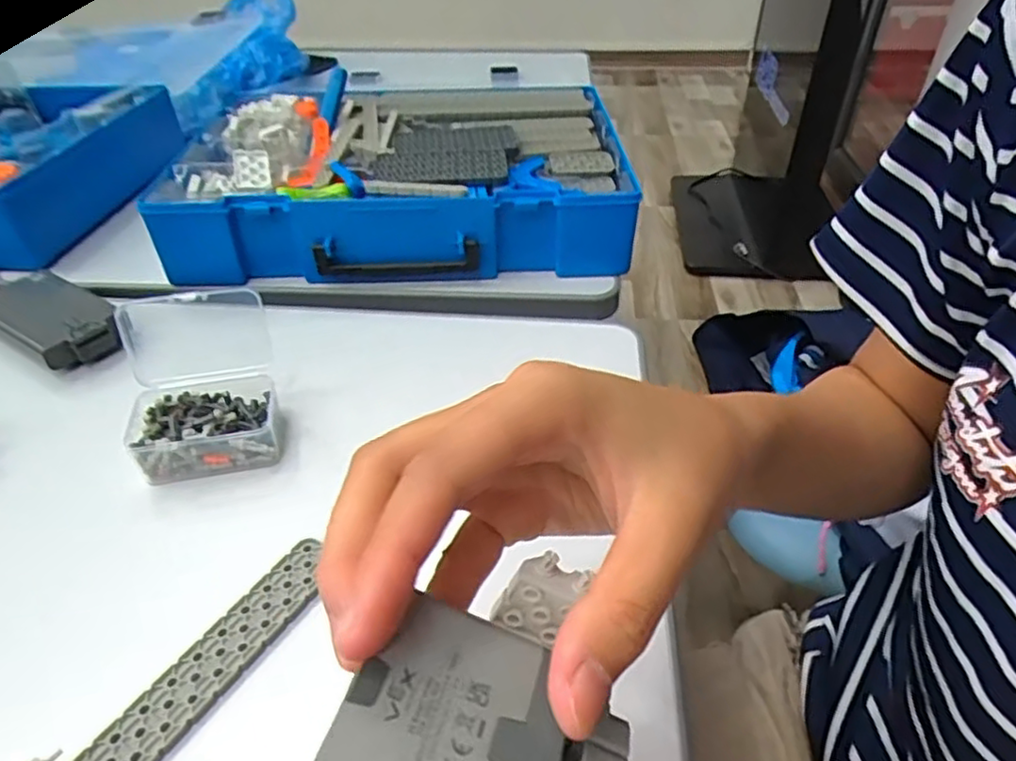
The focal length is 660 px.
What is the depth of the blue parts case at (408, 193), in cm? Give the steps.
Endpoints: (138, 199), (641, 186)
Physical size ≈ 43.2 cm
Apparent size = √((641 − 138)² + (199 − 186)²) = 503 px
Distance = focal length × physical size ÷ apparent size = 660 × 43.2 ÷ 503 = 56.7 cm
